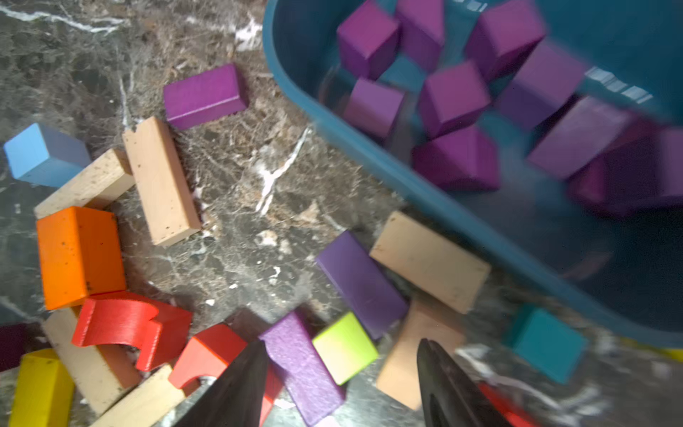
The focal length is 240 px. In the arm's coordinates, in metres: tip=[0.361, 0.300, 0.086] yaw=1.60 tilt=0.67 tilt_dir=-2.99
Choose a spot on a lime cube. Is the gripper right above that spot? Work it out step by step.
Lime cube: at (343, 347)
Where the gripper would land: (348, 326)
Error right in the image: about -0.003 m
Error up in the image: about -0.012 m
Image right, in the arm's axes = (cos(yaw), sin(yaw)) = (cos(1.60), sin(1.60)) = (-0.029, 1.000)
Image up, in the arm's axes = (-sin(yaw), cos(yaw)) = (-1.000, -0.029)
Move = error right * image right + error up * image up = -0.003 * (-0.029, 1.000) + (-0.012) * (-1.000, -0.029) = (0.012, -0.003) m
Target = tip + move = (0.361, 0.300) + (0.012, -0.003) = (0.373, 0.297) m
Distance to move = sqrt(0.012^2 + (-0.003)^2) = 0.012 m
Lined up (within 0.02 m)? 0.012 < 0.02, so yes
